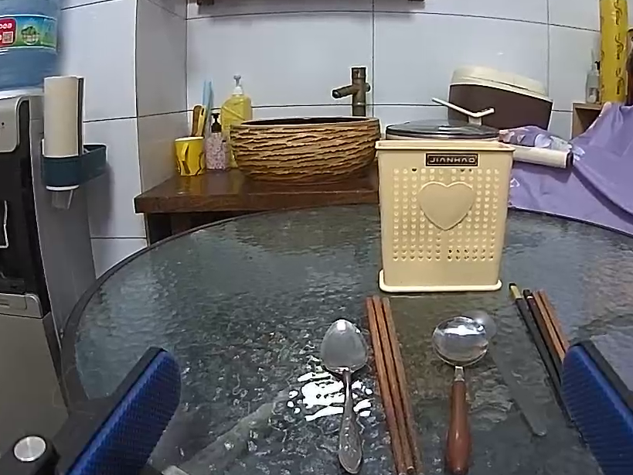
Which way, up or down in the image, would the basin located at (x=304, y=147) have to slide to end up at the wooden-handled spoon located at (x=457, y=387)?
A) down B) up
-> A)
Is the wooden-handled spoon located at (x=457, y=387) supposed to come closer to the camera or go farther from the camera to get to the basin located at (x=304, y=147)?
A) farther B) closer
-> A)
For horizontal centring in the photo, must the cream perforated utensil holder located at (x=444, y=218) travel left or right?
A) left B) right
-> A)
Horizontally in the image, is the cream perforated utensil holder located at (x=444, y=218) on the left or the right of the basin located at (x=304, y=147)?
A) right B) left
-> A)
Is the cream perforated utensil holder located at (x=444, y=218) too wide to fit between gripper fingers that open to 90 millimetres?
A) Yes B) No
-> A)
